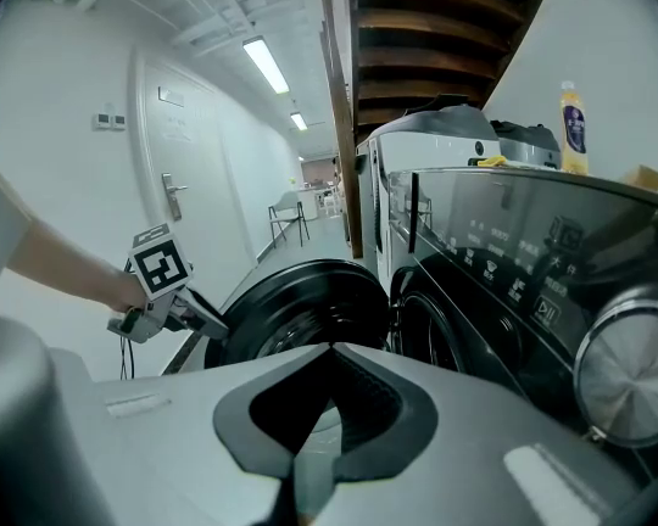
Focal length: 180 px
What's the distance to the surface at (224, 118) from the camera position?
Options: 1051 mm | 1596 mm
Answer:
1596 mm
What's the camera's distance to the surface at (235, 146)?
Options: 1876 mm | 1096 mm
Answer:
1876 mm
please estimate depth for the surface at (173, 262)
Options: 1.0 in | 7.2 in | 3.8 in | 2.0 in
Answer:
7.2 in
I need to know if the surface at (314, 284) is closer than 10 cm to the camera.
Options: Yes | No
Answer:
No
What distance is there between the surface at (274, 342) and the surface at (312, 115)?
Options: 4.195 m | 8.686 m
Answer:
4.195 m
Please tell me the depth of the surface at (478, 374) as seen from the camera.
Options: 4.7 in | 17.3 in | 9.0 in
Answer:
4.7 in
